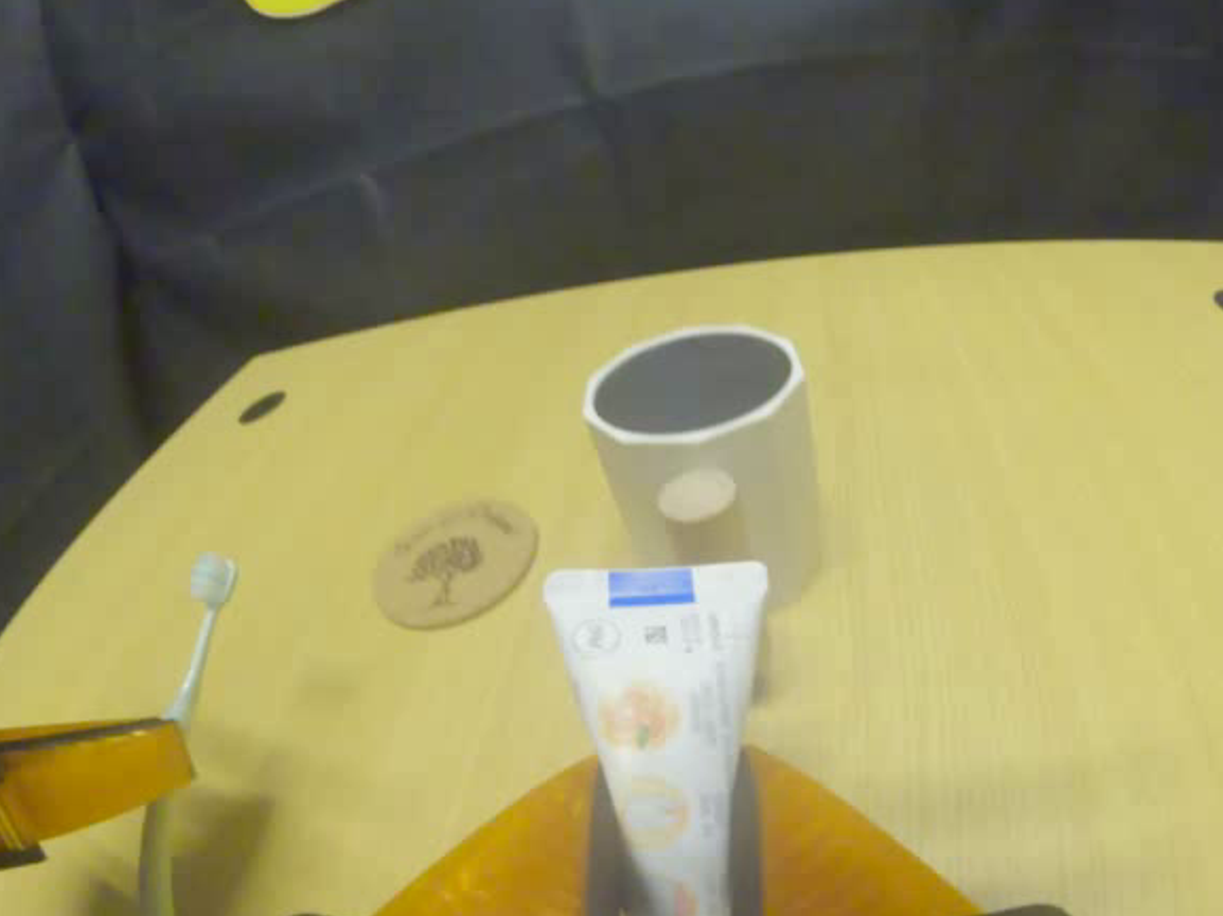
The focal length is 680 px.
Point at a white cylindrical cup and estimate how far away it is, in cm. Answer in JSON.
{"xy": [698, 395], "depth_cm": 26.7}
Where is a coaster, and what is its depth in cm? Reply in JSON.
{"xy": [454, 565], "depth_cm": 31.4}
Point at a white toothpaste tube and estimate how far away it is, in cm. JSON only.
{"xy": [660, 622], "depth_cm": 13.0}
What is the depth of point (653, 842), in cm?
11.9
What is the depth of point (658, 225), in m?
0.619
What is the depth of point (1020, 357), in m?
0.357
